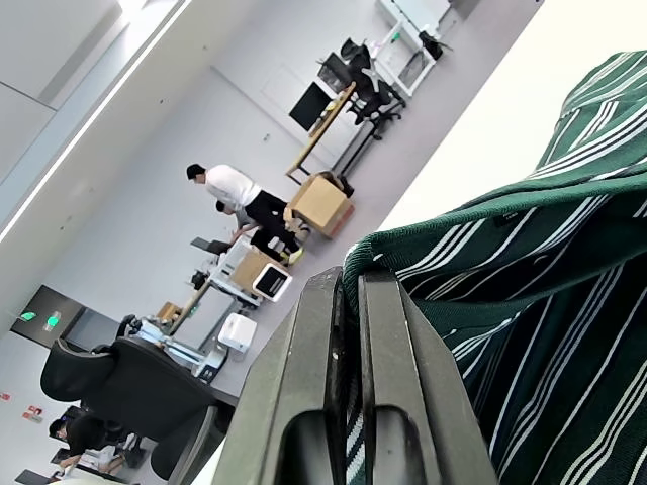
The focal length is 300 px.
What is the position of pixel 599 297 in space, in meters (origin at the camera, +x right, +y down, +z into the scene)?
(0.132, 0.019, 0.153)

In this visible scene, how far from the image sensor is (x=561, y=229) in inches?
4.26

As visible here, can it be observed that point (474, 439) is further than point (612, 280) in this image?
No

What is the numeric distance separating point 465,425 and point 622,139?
19.0 centimetres

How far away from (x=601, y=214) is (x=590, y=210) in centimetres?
3.6

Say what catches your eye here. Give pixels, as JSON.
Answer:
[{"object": "striped cloth", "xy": [526, 253]}]

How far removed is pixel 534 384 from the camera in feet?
0.504

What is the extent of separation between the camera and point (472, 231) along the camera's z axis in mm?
93

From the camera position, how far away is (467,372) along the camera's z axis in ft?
0.513

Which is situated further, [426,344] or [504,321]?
[504,321]

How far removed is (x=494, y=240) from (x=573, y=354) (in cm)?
9.9

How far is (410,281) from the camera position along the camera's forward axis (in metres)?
0.097

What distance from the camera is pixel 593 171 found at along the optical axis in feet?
0.439

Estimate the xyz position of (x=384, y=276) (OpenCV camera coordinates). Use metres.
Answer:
(0.013, 0.004, 0.079)

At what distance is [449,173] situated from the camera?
0.488 metres

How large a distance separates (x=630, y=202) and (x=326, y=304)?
0.506ft

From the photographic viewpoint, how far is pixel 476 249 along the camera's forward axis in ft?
0.320

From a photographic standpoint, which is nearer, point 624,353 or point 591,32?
point 624,353
